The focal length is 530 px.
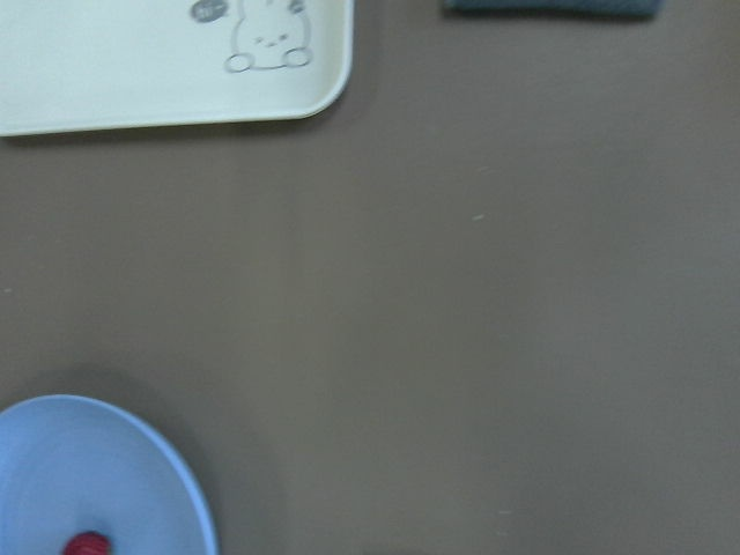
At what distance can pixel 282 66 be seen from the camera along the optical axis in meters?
0.344

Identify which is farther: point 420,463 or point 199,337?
point 199,337

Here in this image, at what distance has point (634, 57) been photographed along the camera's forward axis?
297 mm

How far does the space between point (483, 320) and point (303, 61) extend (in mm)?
198

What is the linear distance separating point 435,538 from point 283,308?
0.558 feet

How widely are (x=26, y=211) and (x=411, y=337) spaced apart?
301 mm

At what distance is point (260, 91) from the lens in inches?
13.66

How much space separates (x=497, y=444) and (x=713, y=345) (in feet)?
0.426

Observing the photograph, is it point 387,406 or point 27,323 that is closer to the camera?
point 387,406

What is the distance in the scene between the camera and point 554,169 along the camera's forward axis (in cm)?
30.7

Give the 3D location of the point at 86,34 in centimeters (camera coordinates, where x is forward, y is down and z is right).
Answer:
(38.1, -17.3, -20.4)

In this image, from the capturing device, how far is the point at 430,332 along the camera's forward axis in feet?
1.067

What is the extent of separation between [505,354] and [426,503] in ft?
0.342

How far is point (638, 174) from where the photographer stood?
0.297 metres

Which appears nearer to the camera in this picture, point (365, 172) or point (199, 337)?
point (365, 172)

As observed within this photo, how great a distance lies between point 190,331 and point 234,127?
5.52 inches

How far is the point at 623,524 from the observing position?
299mm

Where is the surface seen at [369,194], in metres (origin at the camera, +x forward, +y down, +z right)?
(0.334, -0.051, -0.001)

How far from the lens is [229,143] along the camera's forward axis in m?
0.356

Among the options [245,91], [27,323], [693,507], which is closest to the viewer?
[693,507]

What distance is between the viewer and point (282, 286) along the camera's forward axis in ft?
1.140

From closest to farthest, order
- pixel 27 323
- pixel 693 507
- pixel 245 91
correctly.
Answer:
pixel 693 507, pixel 245 91, pixel 27 323

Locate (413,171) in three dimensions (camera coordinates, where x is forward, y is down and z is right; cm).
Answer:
(32.7, -6.4, 2.6)
